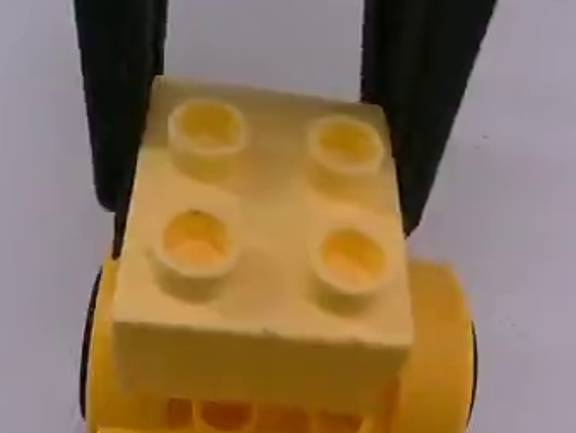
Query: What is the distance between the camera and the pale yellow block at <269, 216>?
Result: Approximately 0.08m
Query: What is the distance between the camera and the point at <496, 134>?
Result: Approximately 0.20m
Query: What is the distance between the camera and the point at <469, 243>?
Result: Approximately 0.16m
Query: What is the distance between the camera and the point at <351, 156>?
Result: Approximately 0.08m
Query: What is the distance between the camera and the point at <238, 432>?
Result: Approximately 0.09m
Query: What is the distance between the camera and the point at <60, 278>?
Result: Approximately 0.13m
